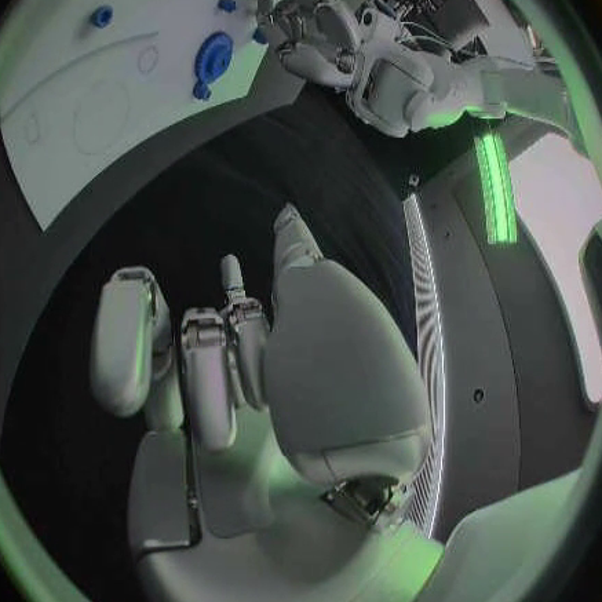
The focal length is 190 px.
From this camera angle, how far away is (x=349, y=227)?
119.9cm

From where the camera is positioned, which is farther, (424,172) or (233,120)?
(424,172)

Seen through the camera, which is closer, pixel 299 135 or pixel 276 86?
pixel 276 86

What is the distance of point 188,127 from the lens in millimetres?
207

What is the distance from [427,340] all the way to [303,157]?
1.437m

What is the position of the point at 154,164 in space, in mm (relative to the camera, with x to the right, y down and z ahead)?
(-217, -164, 193)

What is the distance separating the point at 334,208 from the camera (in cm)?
116.5

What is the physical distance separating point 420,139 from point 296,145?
1.933m

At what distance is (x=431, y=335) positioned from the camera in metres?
1.265

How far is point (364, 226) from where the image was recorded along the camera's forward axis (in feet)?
4.347

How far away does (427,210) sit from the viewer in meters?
1.893

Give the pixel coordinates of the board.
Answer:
(84, 99)

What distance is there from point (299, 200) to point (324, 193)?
0.254 m

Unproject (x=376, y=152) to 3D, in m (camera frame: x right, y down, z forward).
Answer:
(1.070, -1.611, 2.113)

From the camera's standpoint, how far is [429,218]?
5.986ft

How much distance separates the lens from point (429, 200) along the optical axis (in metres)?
1.934

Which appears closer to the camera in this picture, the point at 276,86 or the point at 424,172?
the point at 276,86

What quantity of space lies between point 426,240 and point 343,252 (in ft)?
4.372
